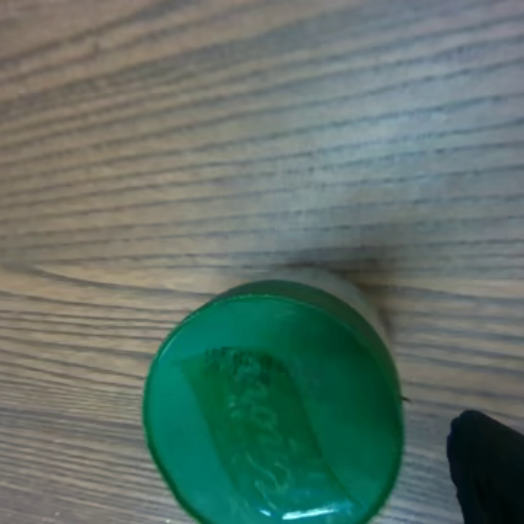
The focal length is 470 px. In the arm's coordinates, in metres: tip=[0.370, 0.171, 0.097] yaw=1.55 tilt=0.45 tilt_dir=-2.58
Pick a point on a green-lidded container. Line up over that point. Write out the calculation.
Green-lidded container: at (275, 409)
Where the gripper would land: (246, 397)
Error right in the image: about 0.008 m
Error up in the image: about -0.003 m
Image right, in the arm's axes = (cos(yaw), sin(yaw)) = (cos(1.55), sin(1.55)) = (0.021, 1.000)
Image up, in the arm's axes = (-sin(yaw), cos(yaw)) = (-1.000, 0.021)
Move = error right * image right + error up * image up = 0.008 * (0.021, 1.000) + (-0.003) * (-1.000, 0.021) = (0.003, 0.008) m
Target = tip + move = (0.370, 0.171) + (0.003, 0.008) = (0.373, 0.179) m
Distance to move = sqrt(0.003^2 + 0.008^2) = 0.009 m
Lined up already (within 0.02 m)? 0.009 < 0.02, so yes
